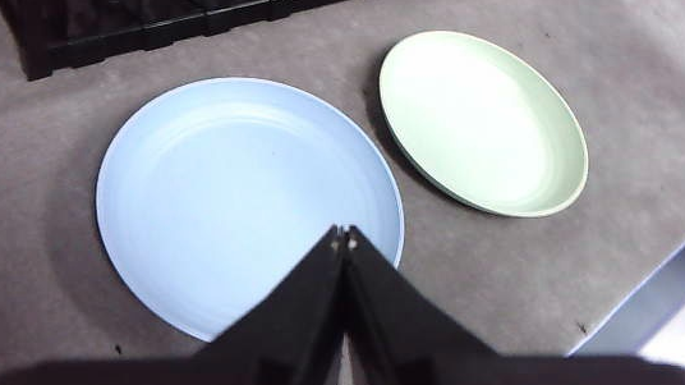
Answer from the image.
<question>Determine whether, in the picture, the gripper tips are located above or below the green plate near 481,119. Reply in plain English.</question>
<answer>The gripper tips appear below the green plate near 481,119 in the picture.</answer>
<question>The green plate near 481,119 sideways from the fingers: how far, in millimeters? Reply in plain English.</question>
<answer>The sideways correction needed to align the end effector with the green plate near 481,119 is 127 millimeters to the right.</answer>
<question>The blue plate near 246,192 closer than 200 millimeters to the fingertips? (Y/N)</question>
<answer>N</answer>
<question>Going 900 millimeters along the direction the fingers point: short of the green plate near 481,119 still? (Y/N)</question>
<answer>N</answer>
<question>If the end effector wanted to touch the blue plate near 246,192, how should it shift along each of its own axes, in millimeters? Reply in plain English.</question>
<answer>In the end effector's frame, the offset from the fingertips to the blue plate near 246,192 is 67 millimeters to the left, 109 millimeters down and 243 millimeters forward.</answer>
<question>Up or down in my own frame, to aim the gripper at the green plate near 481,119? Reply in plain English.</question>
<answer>In the gripper frame, pointing straight at the green plate near 481,119 requires the gripper to move down.</answer>
